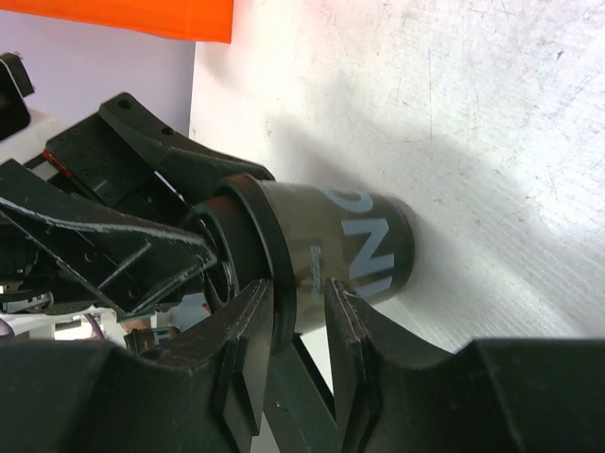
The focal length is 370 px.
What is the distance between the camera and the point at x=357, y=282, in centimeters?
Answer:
18.0 cm.
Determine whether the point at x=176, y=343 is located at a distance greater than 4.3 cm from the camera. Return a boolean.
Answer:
True
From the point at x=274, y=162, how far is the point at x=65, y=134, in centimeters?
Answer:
18.1 cm.
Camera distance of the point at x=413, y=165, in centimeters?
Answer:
20.7 cm.
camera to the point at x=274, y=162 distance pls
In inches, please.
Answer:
14.1 in.
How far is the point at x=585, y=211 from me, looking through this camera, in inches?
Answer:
5.4 in.
